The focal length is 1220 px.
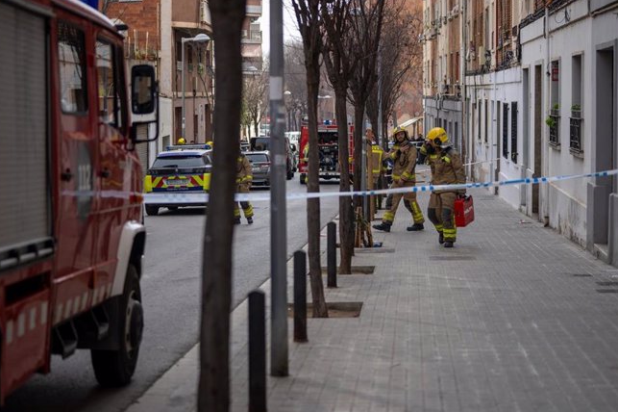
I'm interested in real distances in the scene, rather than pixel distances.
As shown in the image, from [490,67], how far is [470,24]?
9075mm

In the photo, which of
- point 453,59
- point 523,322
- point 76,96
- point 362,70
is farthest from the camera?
point 453,59

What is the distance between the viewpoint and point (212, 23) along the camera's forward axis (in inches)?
218

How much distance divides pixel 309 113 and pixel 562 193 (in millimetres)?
9814

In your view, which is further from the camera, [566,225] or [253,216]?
[253,216]

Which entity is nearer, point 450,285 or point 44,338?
point 44,338

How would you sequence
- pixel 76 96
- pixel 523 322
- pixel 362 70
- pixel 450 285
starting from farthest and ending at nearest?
pixel 362 70
pixel 450 285
pixel 523 322
pixel 76 96

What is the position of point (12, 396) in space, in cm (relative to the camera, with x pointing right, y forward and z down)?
(-209, 856, 134)

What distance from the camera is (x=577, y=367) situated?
29.6 feet

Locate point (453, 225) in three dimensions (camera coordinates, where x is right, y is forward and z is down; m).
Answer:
(2.30, 19.39, 0.31)

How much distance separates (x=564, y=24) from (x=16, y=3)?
16.6 m

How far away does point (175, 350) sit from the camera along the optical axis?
10.3 m

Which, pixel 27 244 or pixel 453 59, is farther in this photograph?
pixel 453 59

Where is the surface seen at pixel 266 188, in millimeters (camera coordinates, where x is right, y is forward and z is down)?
(-1574, 45275, -662)

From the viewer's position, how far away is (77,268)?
7377mm

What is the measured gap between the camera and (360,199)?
68.1 feet

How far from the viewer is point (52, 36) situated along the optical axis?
22.4 ft

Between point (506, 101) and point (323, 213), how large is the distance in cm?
604

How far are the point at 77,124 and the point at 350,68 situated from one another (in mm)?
8688

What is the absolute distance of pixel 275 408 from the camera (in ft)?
25.2

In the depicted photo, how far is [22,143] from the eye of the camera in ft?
20.6

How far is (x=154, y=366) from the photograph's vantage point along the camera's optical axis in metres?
9.66

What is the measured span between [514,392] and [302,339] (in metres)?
2.51
